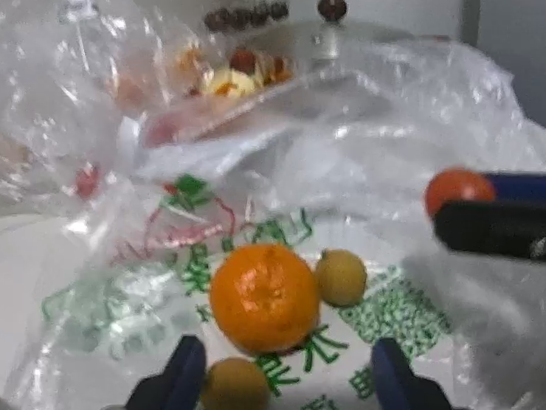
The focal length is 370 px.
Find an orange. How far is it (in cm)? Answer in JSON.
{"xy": [265, 300], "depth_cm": 13.5}
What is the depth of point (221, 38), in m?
0.379
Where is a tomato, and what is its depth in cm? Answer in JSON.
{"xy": [451, 184], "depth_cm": 11.8}
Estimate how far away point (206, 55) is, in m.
0.354
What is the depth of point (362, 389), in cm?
14.2
